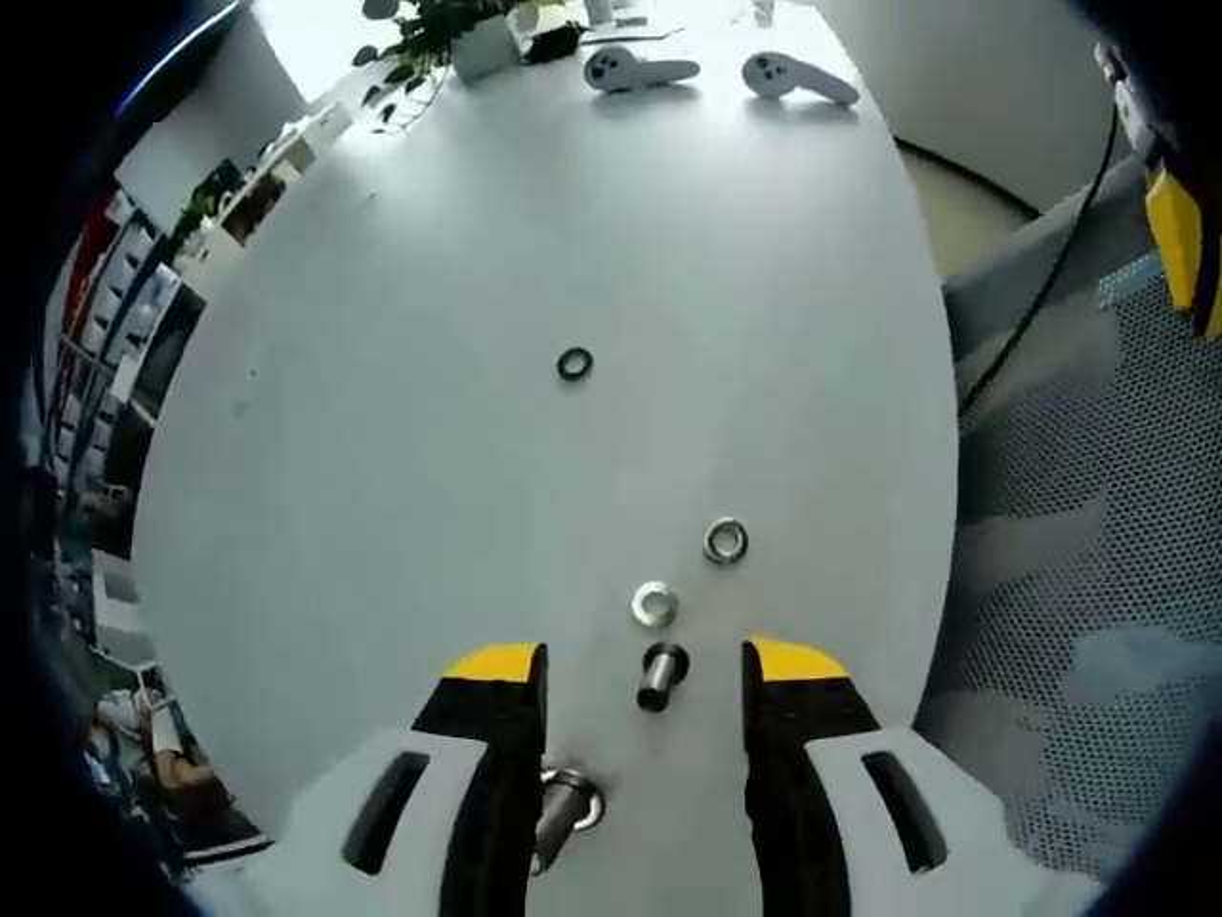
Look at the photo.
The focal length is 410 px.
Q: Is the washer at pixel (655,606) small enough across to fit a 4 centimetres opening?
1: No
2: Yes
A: 2
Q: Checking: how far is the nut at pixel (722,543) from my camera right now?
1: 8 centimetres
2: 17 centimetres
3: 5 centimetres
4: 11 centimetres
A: 2
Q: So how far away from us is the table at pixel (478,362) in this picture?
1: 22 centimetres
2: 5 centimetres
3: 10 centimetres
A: 1
